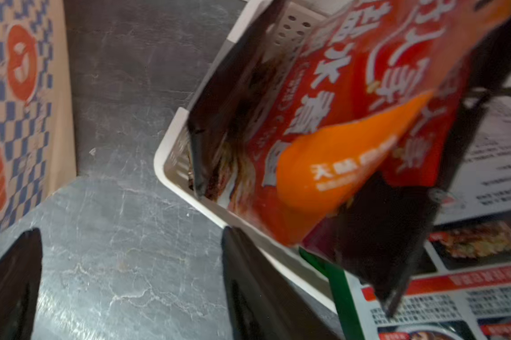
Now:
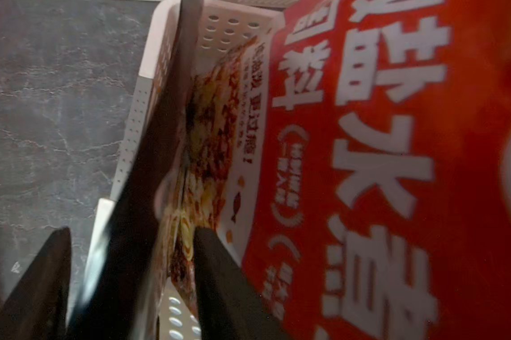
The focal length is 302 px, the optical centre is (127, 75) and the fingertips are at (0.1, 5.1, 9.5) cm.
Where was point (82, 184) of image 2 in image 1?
[154, 112]
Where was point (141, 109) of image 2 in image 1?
[219, 61]
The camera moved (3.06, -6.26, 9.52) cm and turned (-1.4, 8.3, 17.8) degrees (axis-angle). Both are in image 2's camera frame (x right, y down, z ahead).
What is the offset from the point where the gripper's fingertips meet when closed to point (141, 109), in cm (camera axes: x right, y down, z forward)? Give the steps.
Match in image 1: (219, 61)
Lens distortion: small
Without the rotation = (219, 61) rotated by (1.4, -8.3, -17.8) degrees = (164, 34)
Parallax in y = 34 - 109 = -75 px
Pixels from centre = 34 - 75 = -41 px
Depth = (focal length · move down - pixels from centre · move ahead) / parallax = (302 · (-6.26) - (-41) · 9.52) / (-75) = (-1890.52 - (-390.32)) / (-75) = -1500.2 / (-75) = 20.0 cm
Right of the camera ≈ 1.0 cm
Down from the camera ≈ 2.1 cm
Offset = (right, down, depth) - fingertips = (1.0, 2.1, 20.0) - (0.1, 5.1, 9.5) = (0.9, -3.0, 10.5) cm
Is that point where the fingertips would close? no
